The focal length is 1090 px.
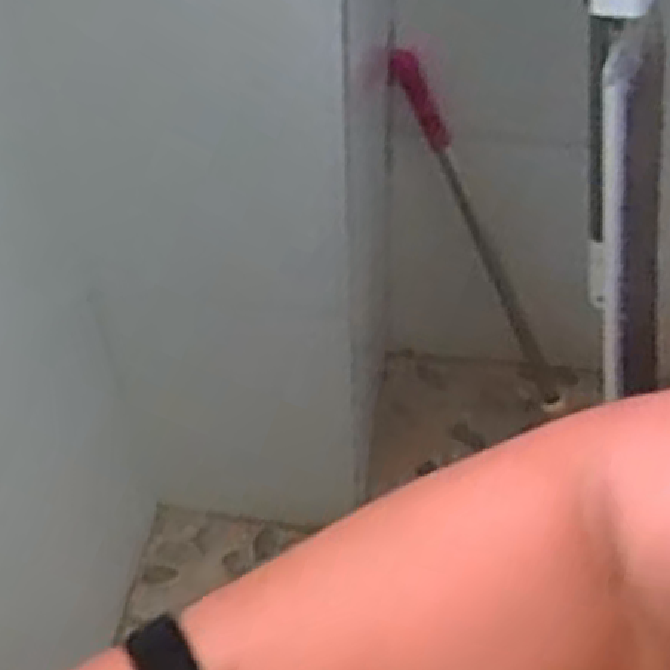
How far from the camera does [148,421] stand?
105.5cm

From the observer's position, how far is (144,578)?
1018mm

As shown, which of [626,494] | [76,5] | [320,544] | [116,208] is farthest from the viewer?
[116,208]

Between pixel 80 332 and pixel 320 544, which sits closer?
pixel 320 544

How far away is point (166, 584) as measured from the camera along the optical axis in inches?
39.83

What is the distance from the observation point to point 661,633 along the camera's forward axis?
0.383m

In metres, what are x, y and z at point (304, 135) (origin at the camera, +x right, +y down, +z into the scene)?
(-0.022, -0.145, 0.796)

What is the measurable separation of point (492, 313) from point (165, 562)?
0.418 metres

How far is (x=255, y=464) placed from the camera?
41.98 inches

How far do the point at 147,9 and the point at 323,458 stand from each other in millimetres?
468

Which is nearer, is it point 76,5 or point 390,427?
point 76,5

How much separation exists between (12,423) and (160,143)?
0.349m

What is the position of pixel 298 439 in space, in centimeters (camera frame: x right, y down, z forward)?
(-3.5, 10.0, 104.6)

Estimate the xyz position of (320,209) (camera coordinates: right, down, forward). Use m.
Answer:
(-0.011, -0.098, 0.857)

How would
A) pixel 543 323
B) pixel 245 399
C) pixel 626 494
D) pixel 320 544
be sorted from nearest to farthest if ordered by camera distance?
pixel 626 494 → pixel 320 544 → pixel 245 399 → pixel 543 323

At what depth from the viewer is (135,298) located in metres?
0.979

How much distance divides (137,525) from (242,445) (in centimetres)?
14.4

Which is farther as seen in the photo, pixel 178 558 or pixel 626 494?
pixel 178 558

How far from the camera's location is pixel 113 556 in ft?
3.665

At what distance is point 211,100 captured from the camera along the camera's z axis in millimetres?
811

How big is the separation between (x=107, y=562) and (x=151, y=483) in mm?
103

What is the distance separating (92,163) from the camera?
903 millimetres

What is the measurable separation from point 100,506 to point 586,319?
1.744 feet
